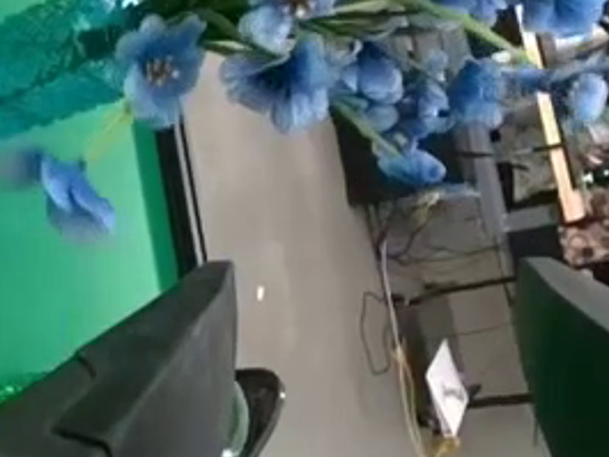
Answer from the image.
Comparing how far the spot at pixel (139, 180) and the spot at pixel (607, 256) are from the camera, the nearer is the spot at pixel (139, 180).
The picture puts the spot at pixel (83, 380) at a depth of 70 millimetres.
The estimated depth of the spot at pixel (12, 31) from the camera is 337 millimetres.
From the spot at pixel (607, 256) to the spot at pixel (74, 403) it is 3182 millimetres.
